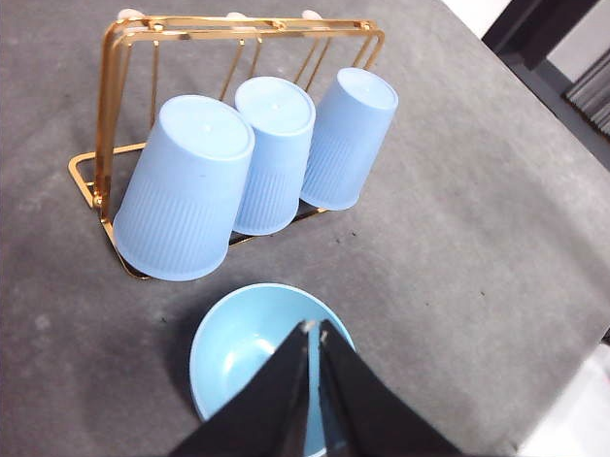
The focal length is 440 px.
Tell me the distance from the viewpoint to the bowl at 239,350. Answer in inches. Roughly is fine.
~13 inches

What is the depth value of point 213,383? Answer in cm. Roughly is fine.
~31 centimeters

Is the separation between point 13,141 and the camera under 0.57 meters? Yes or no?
yes

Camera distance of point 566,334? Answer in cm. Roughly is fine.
~52 centimeters

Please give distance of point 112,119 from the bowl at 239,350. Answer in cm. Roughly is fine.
~19 centimeters

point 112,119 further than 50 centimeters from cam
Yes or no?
no

